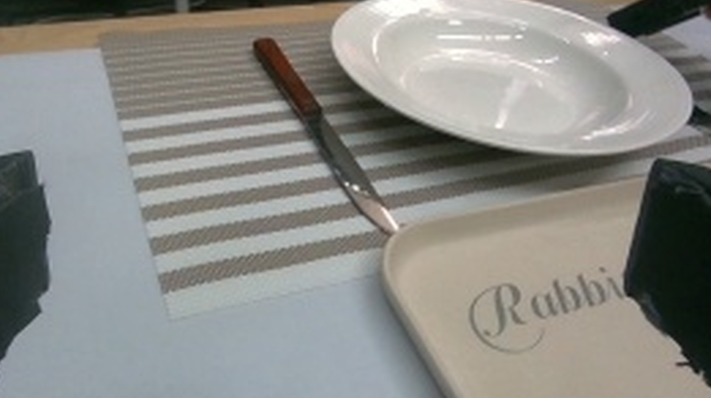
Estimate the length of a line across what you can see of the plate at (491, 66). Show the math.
Physical span ≈ 20.5 cm
Edges: (333, 38), (691, 110)
Apparent span = sqrt((691 - 333)^2 + (110 - 38)^2) = 365 px
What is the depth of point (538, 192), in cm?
31.2
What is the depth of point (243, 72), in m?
0.402
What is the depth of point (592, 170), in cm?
33.1
